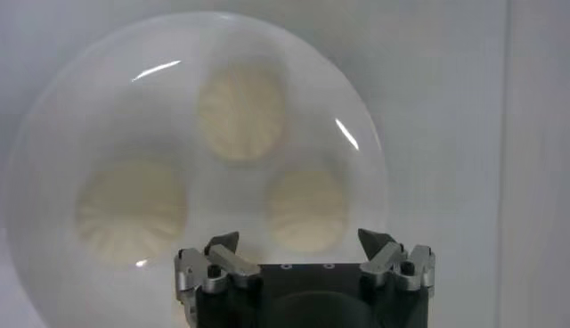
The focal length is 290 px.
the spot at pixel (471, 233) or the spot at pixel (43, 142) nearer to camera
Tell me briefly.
Pretty sure it's the spot at pixel (43, 142).

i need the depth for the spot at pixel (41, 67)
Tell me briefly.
The depth is 8.9 in.

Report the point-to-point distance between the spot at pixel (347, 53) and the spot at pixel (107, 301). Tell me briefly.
That's roughly 12.5 in.

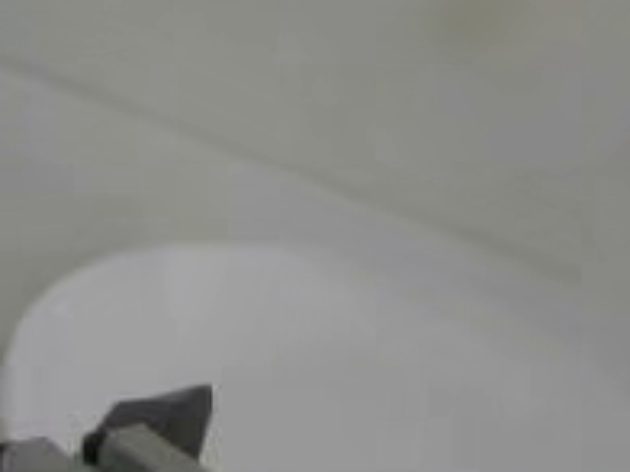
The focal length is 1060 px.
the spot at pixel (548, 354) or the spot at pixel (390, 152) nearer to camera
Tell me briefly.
Pretty sure it's the spot at pixel (548, 354).

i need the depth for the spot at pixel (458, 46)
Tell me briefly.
The depth is 26.9 in.

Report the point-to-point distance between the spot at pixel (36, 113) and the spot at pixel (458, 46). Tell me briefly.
That's roughly 10.5 in.

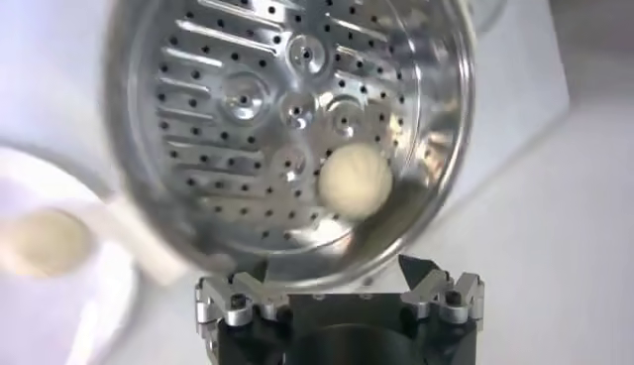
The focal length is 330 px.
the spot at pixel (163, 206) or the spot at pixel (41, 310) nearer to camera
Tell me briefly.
Pretty sure it's the spot at pixel (163, 206).

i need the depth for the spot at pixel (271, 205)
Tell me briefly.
The depth is 12.4 in.

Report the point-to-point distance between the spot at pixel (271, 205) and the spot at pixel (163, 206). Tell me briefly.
That's roughly 3.8 in.

